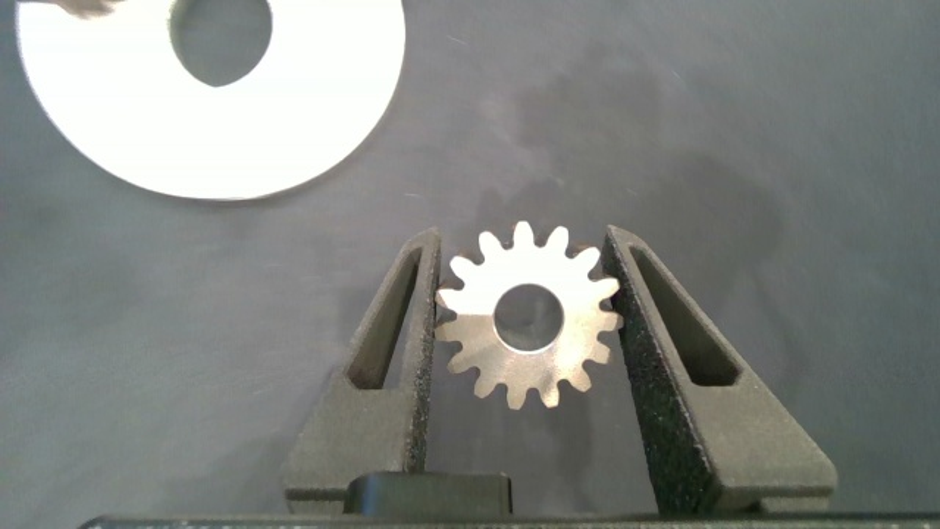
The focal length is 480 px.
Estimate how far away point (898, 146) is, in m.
0.214
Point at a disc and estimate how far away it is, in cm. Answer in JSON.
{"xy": [294, 119], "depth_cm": 19.2}
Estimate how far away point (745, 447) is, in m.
0.066
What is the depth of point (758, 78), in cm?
21.1
